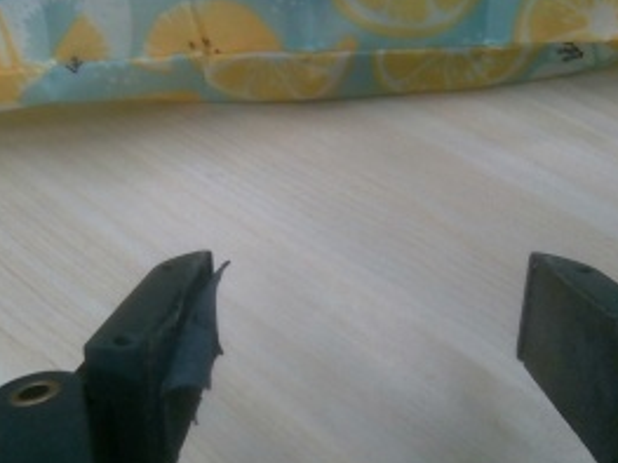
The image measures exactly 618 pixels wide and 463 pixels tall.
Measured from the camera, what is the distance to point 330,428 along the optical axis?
0.406 ft

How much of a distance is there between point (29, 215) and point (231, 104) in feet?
0.251

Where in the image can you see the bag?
(294, 27)

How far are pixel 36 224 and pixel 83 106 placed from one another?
5.2 centimetres

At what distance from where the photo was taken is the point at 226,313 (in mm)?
141

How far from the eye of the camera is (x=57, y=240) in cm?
15.7

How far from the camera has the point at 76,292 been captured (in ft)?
0.483

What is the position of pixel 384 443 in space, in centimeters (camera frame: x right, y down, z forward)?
(1.8, 5.1, 12.1)

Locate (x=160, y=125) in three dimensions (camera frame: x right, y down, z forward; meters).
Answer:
(-0.052, -0.037, 0.182)

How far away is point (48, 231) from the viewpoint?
0.521ft

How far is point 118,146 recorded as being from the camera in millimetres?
178

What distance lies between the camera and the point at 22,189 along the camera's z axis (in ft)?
0.554

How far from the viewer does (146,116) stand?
0.186m
